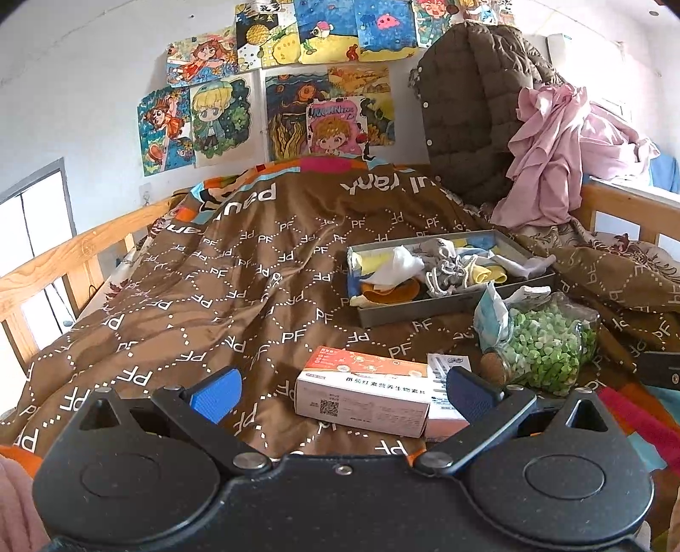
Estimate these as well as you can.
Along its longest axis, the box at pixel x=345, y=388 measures 127 mm.
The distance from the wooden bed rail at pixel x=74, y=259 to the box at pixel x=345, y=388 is 576 mm.
